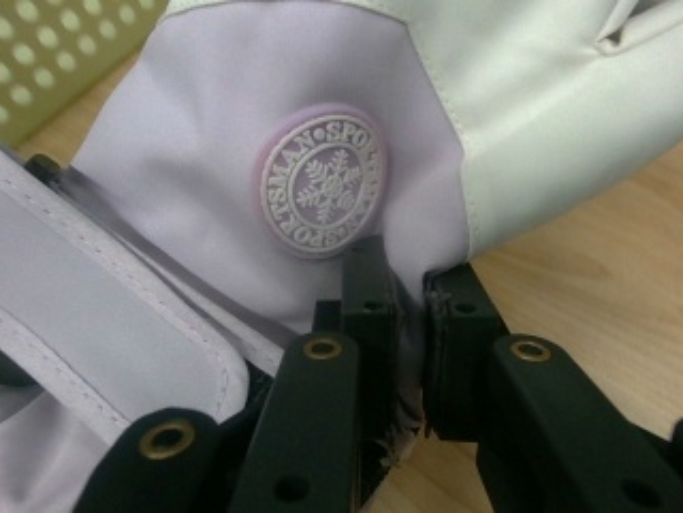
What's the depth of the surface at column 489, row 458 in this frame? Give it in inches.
The surface at column 489, row 458 sits about 3.0 inches away.
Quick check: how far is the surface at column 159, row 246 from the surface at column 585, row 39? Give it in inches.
About 3.5 inches, straight-line.
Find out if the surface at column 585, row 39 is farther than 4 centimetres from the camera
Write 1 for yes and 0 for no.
1
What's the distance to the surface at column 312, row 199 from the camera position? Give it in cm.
The depth is 9.1 centimetres.
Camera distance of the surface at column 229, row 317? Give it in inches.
Somewhere near 3.9 inches.
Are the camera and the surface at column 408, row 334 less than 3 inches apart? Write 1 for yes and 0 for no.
0
